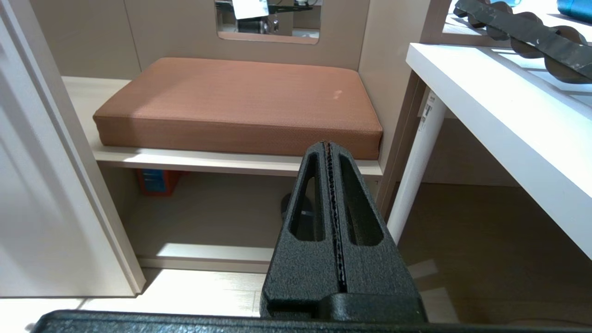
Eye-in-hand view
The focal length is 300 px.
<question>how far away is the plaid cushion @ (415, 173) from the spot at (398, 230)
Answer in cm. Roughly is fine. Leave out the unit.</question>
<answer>not visible</answer>
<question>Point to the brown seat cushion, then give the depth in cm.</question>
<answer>(240, 102), 76 cm</answer>
